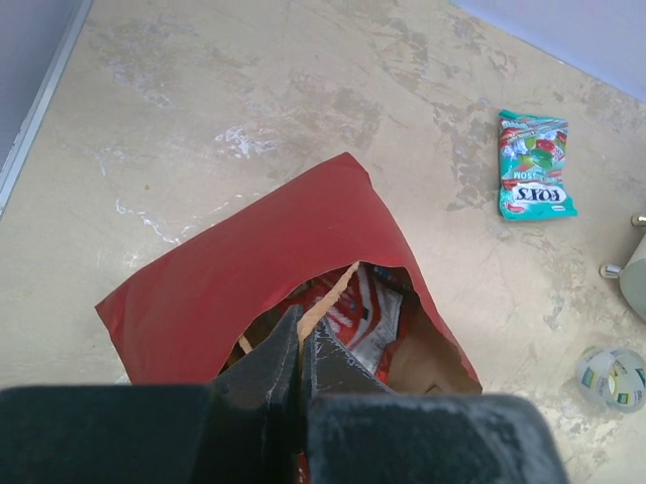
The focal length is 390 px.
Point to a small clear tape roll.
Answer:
[613,378]

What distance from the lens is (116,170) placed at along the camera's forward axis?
1.512 ft

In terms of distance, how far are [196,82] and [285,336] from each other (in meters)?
0.48

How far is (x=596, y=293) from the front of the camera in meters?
0.65

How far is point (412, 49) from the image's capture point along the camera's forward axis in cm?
59.9

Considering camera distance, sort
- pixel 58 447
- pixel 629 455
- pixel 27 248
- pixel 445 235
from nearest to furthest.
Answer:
pixel 58 447
pixel 27 248
pixel 445 235
pixel 629 455

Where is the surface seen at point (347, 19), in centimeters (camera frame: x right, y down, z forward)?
(2.9, -33.3, 57.3)

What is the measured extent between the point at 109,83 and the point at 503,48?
0.60 meters

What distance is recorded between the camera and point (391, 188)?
0.56 meters

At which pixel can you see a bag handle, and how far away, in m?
[302,338], 0.108 m

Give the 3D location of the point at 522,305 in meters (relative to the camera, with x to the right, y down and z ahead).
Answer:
(0.300, 0.092, 0.604)

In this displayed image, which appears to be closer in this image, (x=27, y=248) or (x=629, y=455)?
(x=27, y=248)

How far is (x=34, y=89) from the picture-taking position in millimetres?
444

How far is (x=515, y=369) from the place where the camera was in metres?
0.59

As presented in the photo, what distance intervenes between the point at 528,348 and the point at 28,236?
0.68 metres

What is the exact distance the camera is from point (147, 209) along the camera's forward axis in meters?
0.47

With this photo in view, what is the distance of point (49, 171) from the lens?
1.447ft

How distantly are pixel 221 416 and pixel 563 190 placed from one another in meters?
0.70

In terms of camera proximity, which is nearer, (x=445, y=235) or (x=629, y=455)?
(x=445, y=235)
